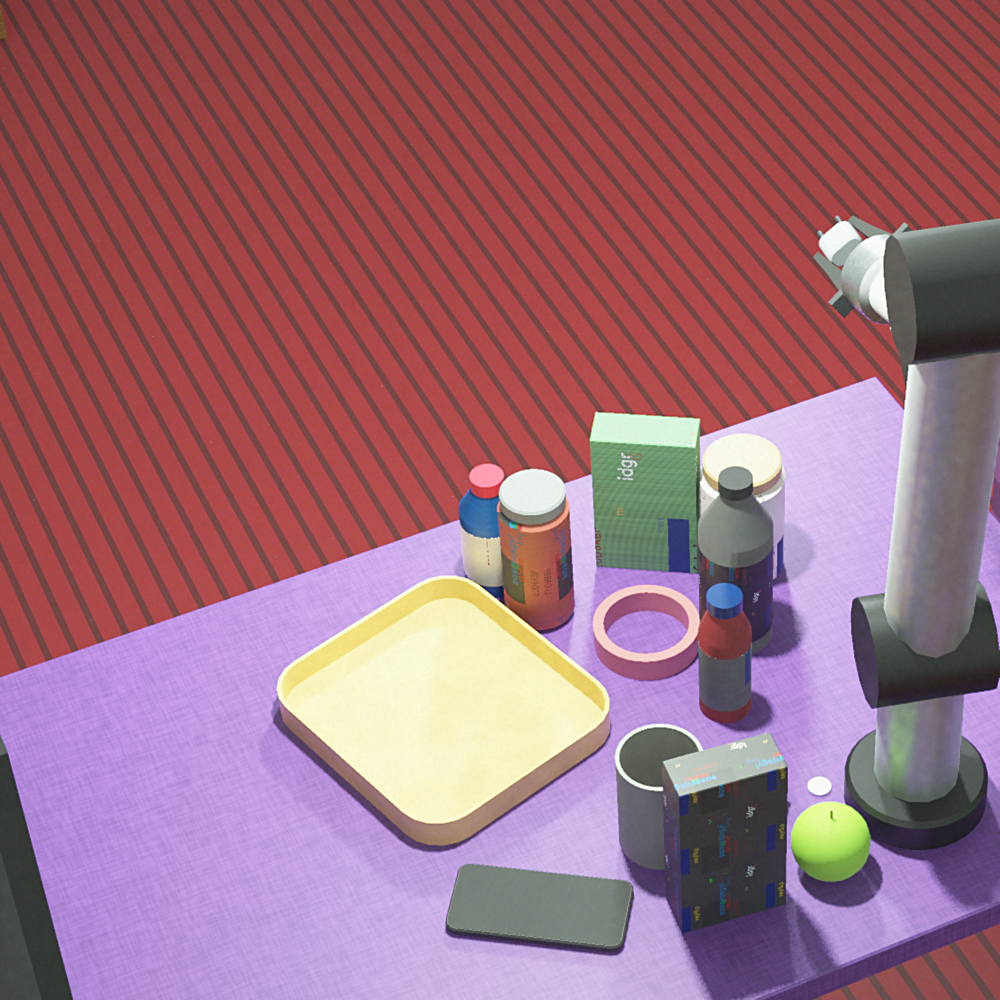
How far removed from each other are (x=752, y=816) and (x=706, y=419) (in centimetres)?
176.7

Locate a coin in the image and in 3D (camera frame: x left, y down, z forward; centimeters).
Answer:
(819, 786), at (-26.8, 24.0, 237.5)

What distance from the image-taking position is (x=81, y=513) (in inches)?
152.08

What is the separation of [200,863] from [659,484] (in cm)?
52.3

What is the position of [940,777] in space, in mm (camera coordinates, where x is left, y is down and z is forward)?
(-357, 225, 2298)

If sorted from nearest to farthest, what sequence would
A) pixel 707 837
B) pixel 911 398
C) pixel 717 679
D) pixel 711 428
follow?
1. pixel 911 398
2. pixel 707 837
3. pixel 717 679
4. pixel 711 428

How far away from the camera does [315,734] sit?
95.18 inches

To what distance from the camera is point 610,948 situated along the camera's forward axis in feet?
7.41

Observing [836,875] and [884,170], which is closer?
[836,875]

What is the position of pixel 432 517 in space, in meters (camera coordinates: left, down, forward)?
(0.091, 0.024, 3.816)

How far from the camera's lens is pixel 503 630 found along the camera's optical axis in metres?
2.53

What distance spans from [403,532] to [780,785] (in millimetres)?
1659

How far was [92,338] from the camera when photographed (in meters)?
4.14

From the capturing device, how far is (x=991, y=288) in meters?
1.88

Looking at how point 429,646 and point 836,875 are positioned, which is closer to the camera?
point 836,875

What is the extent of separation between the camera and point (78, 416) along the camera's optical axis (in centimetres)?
401.1

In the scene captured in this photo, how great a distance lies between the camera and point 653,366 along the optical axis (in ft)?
13.18

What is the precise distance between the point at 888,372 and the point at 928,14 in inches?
35.46
